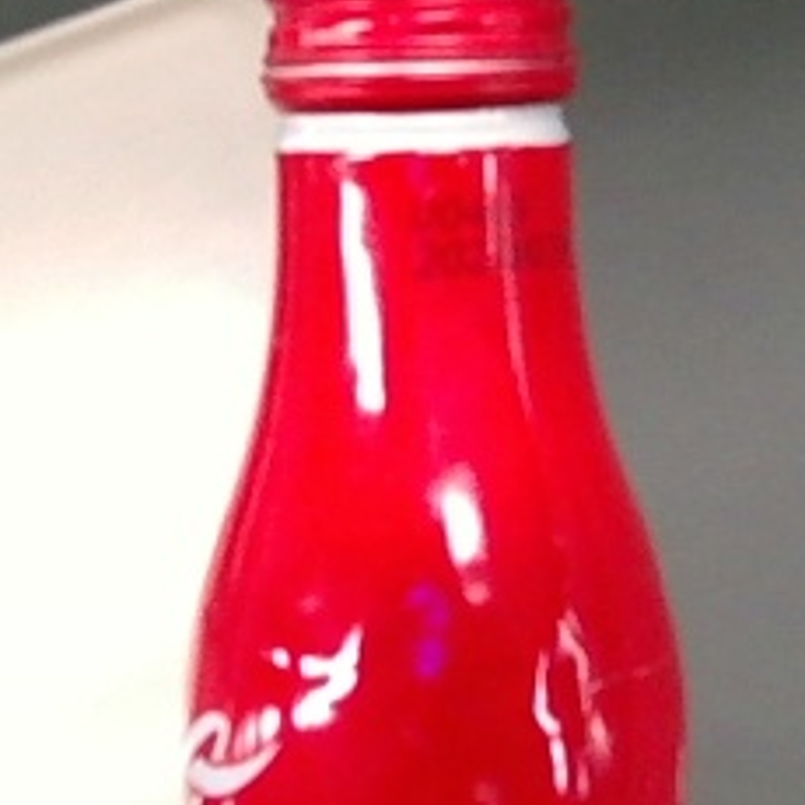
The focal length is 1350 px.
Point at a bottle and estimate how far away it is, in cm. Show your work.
Position in the image: (439, 680)
Edges: (208, 584), (659, 584)
Span in the image = 659 − 208 = 451 px
Physical span ≈ 4.4 cm
Distance = focal length × physical span ÷ span in the image = 1350 × 4.4 ÷ 451 = 13.2 cm
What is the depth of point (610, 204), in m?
0.363
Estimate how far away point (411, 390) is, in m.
0.120
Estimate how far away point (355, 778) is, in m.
0.121
